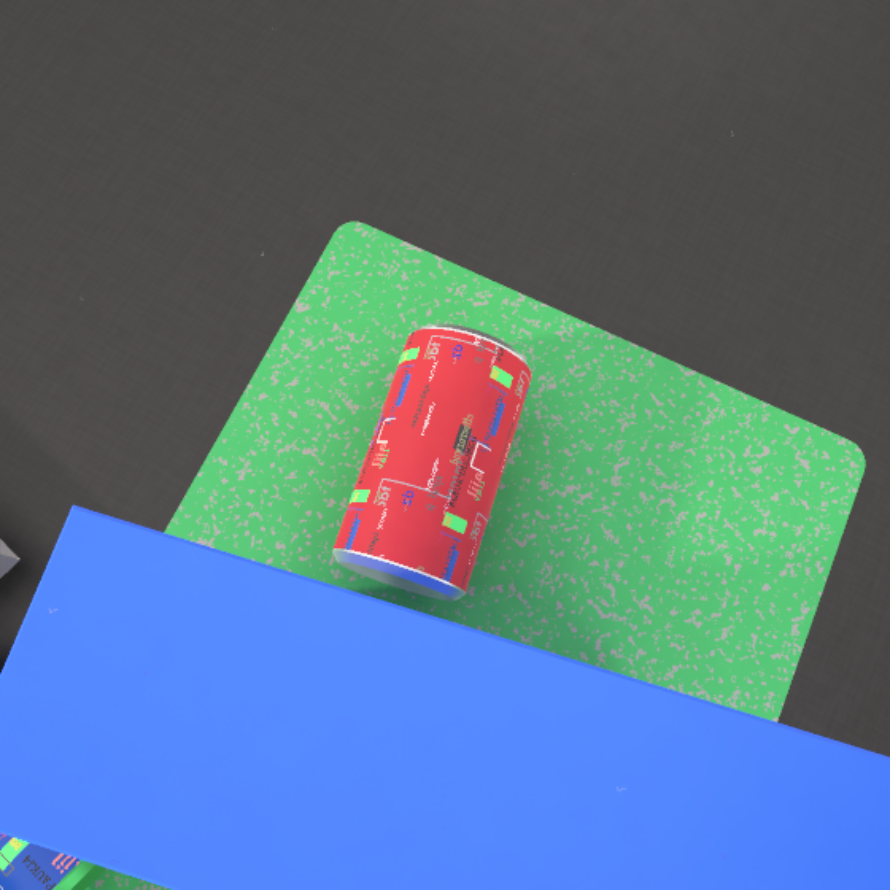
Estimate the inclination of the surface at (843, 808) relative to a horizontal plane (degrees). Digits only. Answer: 0
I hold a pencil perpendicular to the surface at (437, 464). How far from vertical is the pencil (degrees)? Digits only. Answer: 5
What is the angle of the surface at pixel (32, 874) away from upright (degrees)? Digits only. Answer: 86
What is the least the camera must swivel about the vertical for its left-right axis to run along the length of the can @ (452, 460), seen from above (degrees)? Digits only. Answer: 72
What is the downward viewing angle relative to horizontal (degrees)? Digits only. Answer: 75
